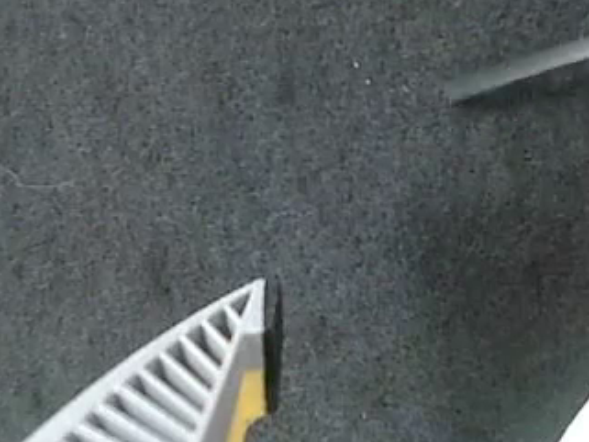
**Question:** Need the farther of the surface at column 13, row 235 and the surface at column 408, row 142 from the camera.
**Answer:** The surface at column 13, row 235 sits farther back.

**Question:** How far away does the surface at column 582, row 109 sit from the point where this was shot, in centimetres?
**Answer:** 14.6 centimetres.

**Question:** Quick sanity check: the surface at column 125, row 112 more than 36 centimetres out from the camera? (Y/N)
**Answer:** N.

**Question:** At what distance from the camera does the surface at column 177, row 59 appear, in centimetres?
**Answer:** Maybe 17.3 centimetres.

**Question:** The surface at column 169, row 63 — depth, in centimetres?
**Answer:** It's 17.4 centimetres away.

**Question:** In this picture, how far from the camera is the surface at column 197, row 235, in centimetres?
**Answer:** Approximately 17.0 centimetres.

